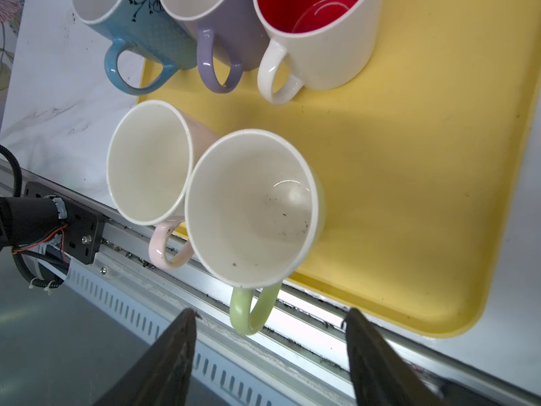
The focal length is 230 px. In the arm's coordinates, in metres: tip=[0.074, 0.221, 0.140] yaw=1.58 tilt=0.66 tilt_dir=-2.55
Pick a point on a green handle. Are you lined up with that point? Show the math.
Green handle: at (253, 313)
Going straight down, the gripper lands at: (318, 258)
Offset right in the picture ≈ -0.028 m
Offset up in the picture ≈ -0.020 m
Picture right, in the arm's axes = (cos(yaw), sin(yaw)) = (cos(1.58), sin(1.58)) = (-0.009, 1.000)
Picture up, in the arm's axes = (-sin(yaw), cos(yaw)) = (-1.000, -0.009)
Move = offset right · picture right + offset up · picture up = -0.028 · (-0.009, 1.000) + (-0.020) · (-1.000, -0.009) = (0.020, -0.028) m
New position = tip + move = (0.074, 0.221) + (0.020, -0.028) = (0.094, 0.193) m
Length of the move = √(0.020² + (-0.028)²) = 0.034 m
Lined up (within 0.02 m)? 0.034 ≥ 0.02, so no
